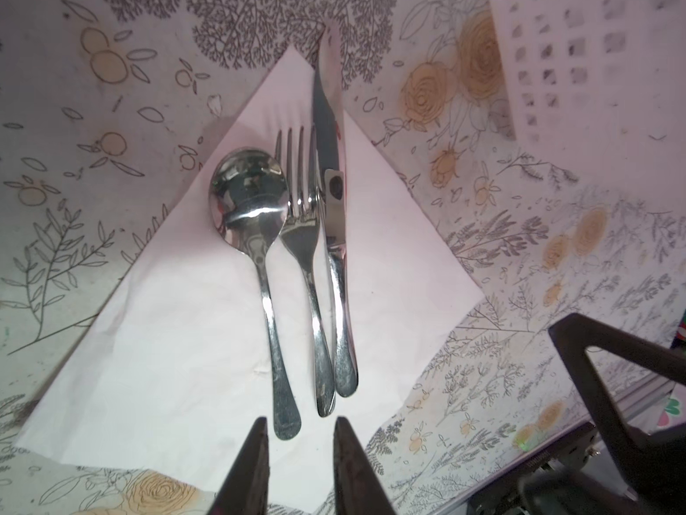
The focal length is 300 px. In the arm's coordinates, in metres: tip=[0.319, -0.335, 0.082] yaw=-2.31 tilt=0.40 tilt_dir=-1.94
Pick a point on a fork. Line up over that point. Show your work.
Fork: pixel (299, 235)
Where the gripper would land: (251, 325)
Offset right in the picture ~ 0.026 m
Offset up in the picture ~ 0.044 m
Picture right, in the arm's axes = (cos(yaw), sin(yaw)) = (cos(-2.31), sin(-2.31)) = (-0.674, -0.739)
Picture up, in the arm's axes = (-sin(yaw), cos(yaw)) = (0.739, -0.674)
Move = offset right * picture right + offset up * picture up = 0.026 * (-0.674, -0.739) + 0.044 * (0.739, -0.674) = (0.015, -0.049) m
Goal = tip + move = (0.319, -0.335) + (0.015, -0.049) = (0.334, -0.384) m
Length of the move = sqrt(0.015**2 + (-0.049)**2) = 0.051 m
Lined up before moving (within 0.02 m)? 0.051 >= 0.02, so no
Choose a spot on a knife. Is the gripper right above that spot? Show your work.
Knife: pixel (328, 112)
Where the gripper would land: (251, 325)
Offset right in the picture ~ 0.040 m
Offset up in the picture ~ 0.097 m
Picture right, in the arm's axes = (cos(yaw), sin(yaw)) = (cos(-2.31), sin(-2.31)) = (-0.674, -0.739)
Picture up, in the arm's axes = (-sin(yaw), cos(yaw)) = (0.739, -0.674)
Move = offset right * picture right + offset up * picture up = 0.040 * (-0.674, -0.739) + 0.097 * (0.739, -0.674) = (0.045, -0.095) m
Goal = tip + move = (0.319, -0.335) + (0.045, -0.095) = (0.364, -0.430) m
Length of the move = sqrt(0.045**2 + (-0.095)**2) = 0.105 m
Lined up (within 0.02 m)? 0.105 >= 0.02, so no
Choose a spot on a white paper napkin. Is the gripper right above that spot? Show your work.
White paper napkin: pixel (158, 395)
Where the gripper would land: (251, 325)
Offset right in the picture ~ -0.049 m
Offset up in the picture ~ -0.027 m
Picture right, in the arm's axes = (cos(yaw), sin(yaw)) = (cos(-2.31), sin(-2.31)) = (-0.674, -0.739)
Picture up, in the arm's axes = (-sin(yaw), cos(yaw)) = (0.739, -0.674)
Move = offset right * picture right + offset up * picture up = -0.049 * (-0.674, -0.739) + (-0.027) * (0.739, -0.674) = (0.013, 0.054) m
Goal = tip + move = (0.319, -0.335) + (0.013, 0.054) = (0.332, -0.281) m
Length of the move = sqrt(0.013**2 + 0.054**2) = 0.056 m
Lined up (within 0.02 m)? 0.056 >= 0.02, so no
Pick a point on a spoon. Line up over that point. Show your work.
Spoon: pixel (249, 191)
Where the gripper would land: (251, 325)
Offset right in the picture ~ -0.003 m
Offset up in the picture ~ 0.067 m
Picture right, in the arm's axes = (cos(yaw), sin(yaw)) = (cos(-2.31), sin(-2.31)) = (-0.674, -0.739)
Picture up, in the arm's axes = (-sin(yaw), cos(yaw)) = (0.739, -0.674)
Move = offset right * picture right + offset up * picture up = -0.003 * (-0.674, -0.739) + 0.067 * (0.739, -0.674) = (0.052, -0.043) m
Goal = tip + move = (0.319, -0.335) + (0.052, -0.043) = (0.371, -0.378) m
Length of the move = sqrt(0.052**2 + (-0.043)**2) = 0.067 m
Lined up before moving (within 0.02 m)? 0.067 >= 0.02, so no
